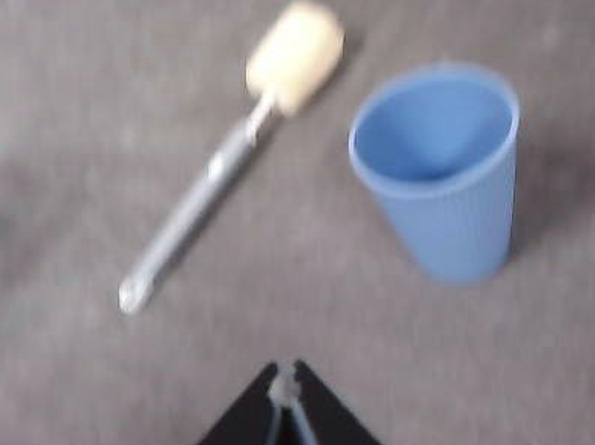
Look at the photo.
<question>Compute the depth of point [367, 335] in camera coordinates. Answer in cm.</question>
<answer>Around 40.2cm.</answer>
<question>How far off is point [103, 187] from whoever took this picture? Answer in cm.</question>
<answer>Around 56.1cm.</answer>
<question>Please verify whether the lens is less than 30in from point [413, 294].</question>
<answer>Yes.</answer>
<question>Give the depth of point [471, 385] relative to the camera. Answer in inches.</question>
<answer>Around 14.3in.</answer>
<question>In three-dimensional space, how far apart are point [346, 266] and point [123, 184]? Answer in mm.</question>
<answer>Around 219mm.</answer>
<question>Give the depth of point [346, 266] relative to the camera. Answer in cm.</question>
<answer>Around 43.6cm.</answer>
